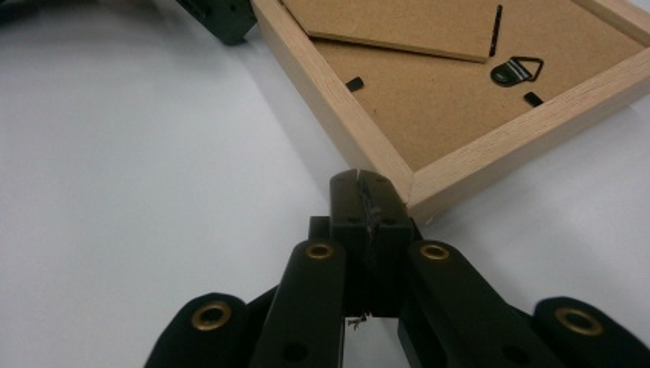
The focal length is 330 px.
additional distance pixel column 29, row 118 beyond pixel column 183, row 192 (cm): 2.7
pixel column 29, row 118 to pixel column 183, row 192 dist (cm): 9.8
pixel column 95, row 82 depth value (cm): 17.0
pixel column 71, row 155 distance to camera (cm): 14.9
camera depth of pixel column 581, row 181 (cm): 12.3
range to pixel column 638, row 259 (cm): 10.8
